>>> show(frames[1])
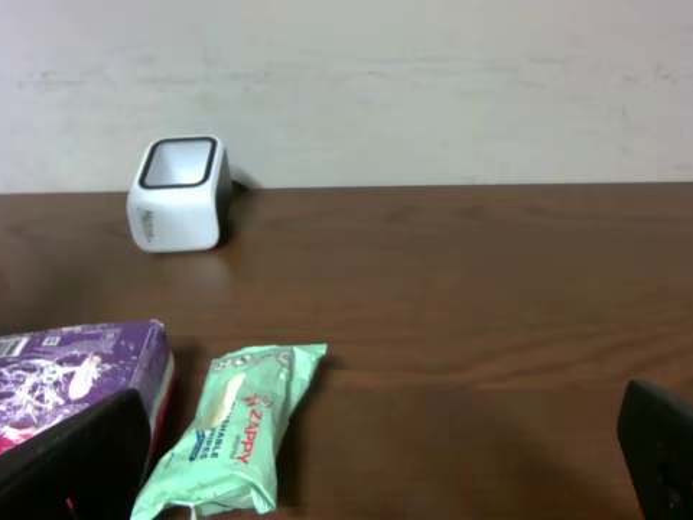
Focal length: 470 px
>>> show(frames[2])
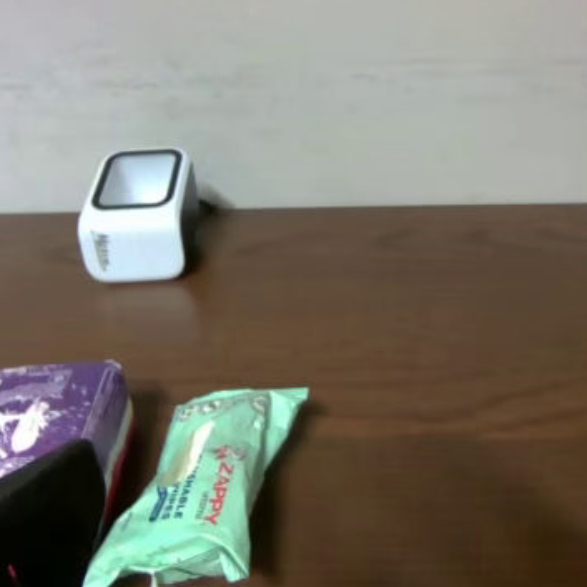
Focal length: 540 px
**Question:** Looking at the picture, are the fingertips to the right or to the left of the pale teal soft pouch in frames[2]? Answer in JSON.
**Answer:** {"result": "right"}

